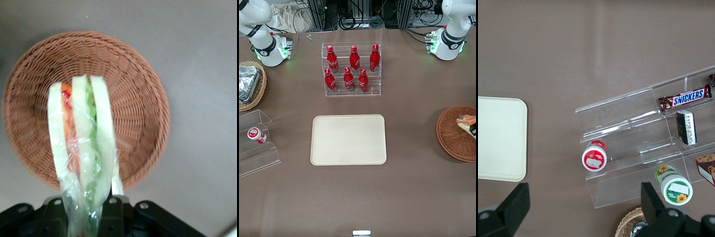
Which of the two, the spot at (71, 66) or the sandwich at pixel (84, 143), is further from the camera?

the spot at (71, 66)

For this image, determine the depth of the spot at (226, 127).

14.3 inches

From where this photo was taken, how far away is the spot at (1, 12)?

13.6 inches

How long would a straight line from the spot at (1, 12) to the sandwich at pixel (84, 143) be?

14.2 inches

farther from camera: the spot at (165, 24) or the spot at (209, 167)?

the spot at (209, 167)

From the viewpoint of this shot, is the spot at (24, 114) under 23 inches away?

yes

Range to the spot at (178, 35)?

13.0 inches

